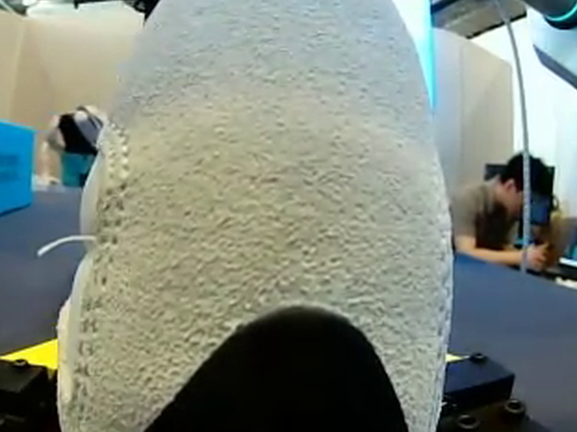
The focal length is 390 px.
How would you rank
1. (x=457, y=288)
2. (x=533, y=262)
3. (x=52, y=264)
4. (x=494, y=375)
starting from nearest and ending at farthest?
(x=494, y=375) < (x=52, y=264) < (x=457, y=288) < (x=533, y=262)

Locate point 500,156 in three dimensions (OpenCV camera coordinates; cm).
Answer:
(162.3, -41.3, 265.6)

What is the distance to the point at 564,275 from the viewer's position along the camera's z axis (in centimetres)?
162.3

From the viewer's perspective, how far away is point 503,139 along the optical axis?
105.26 inches

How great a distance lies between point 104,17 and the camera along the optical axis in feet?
6.891

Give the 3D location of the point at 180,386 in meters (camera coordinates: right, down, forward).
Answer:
(-0.018, 0.030, 0.061)

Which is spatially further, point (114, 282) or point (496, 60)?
point (496, 60)

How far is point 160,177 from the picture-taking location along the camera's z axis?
0.068m

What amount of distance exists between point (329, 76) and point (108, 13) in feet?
8.716

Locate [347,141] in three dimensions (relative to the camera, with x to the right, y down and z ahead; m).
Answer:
(0.011, -0.014, 0.073)

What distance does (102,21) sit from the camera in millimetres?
2103

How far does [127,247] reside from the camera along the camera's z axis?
67 mm

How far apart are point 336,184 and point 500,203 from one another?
1842 mm

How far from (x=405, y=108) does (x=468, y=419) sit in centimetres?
7.3

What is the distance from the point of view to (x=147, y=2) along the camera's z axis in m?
0.152

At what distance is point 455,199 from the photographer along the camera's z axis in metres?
1.718

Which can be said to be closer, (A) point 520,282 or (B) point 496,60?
(A) point 520,282

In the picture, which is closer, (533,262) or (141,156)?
(141,156)

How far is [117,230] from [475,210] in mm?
1820

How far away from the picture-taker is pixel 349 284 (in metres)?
0.068

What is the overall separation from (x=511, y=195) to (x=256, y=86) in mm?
1826

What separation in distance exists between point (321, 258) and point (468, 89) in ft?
9.191

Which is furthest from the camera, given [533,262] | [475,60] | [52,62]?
[475,60]
